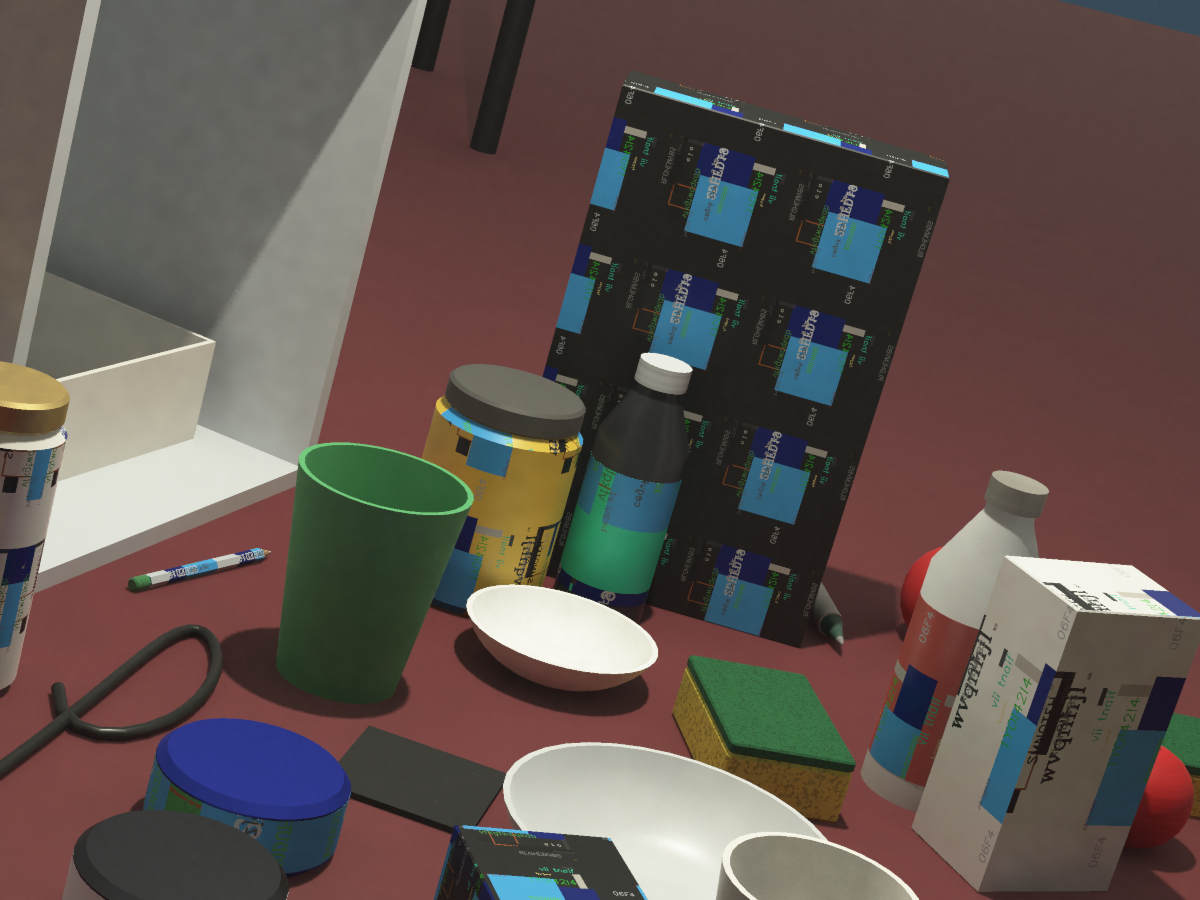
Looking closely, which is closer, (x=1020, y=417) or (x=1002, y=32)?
(x=1020, y=417)

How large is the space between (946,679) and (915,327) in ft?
3.587

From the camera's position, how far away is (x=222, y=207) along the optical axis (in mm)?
1482

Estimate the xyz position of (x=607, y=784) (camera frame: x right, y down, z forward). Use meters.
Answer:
(0.004, 0.157, 1.167)

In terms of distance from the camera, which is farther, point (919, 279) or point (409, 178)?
point (919, 279)

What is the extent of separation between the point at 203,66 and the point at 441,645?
38.9cm

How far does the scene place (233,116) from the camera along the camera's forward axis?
4.815 ft

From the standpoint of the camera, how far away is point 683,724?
130.0cm

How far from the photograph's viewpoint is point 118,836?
0.976m

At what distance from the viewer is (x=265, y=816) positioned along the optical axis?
1031 mm

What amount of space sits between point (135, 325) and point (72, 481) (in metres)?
0.147

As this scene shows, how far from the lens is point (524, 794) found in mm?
1123

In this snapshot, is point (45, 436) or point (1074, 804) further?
point (1074, 804)

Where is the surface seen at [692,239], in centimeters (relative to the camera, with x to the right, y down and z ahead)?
(5.2, -11.8, 140.1)

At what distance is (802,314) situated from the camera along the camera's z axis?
1.408 metres

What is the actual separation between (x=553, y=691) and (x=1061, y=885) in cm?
27.9

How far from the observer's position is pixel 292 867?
1.047 m

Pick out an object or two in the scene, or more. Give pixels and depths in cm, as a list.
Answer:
- bottle (629, 491): 138.6 cm
- pencil (196, 569): 132.2 cm
